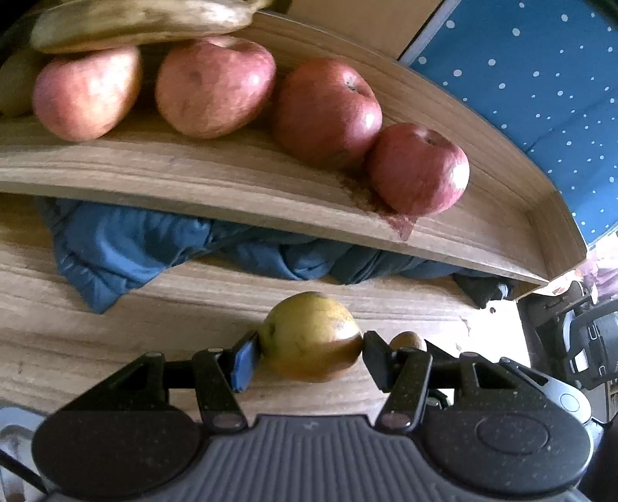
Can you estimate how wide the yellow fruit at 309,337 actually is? About 4.8 cm.
